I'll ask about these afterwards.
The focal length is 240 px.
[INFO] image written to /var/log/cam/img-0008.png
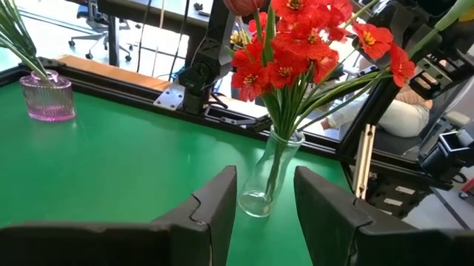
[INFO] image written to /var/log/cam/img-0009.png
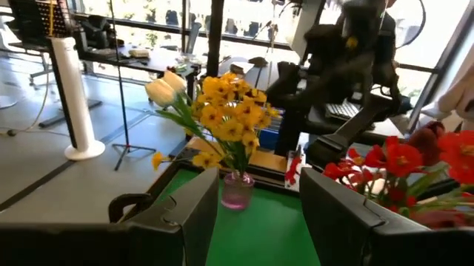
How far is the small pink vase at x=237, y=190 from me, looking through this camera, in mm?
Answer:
Approximately 504 millimetres.
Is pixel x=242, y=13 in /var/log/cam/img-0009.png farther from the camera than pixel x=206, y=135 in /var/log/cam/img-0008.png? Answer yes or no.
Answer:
Yes.
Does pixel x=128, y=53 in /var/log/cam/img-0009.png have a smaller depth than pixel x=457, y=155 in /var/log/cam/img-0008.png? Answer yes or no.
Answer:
No.
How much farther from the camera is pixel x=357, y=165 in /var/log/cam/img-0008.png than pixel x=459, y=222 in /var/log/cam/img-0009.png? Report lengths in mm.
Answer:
321 millimetres.
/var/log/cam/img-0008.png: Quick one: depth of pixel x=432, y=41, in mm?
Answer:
Approximately 251 millimetres.
